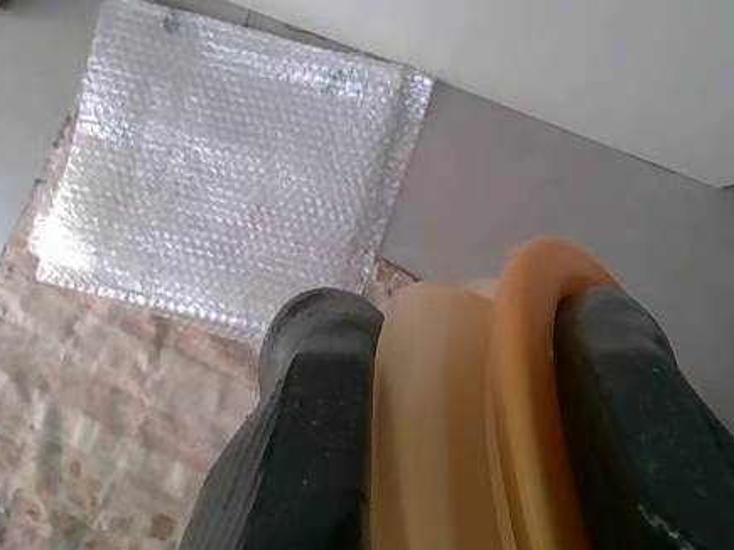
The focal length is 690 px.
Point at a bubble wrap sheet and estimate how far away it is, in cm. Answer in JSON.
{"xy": [238, 156], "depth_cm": 63.5}
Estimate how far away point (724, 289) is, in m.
0.645
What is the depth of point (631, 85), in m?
0.459
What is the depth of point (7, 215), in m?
0.668
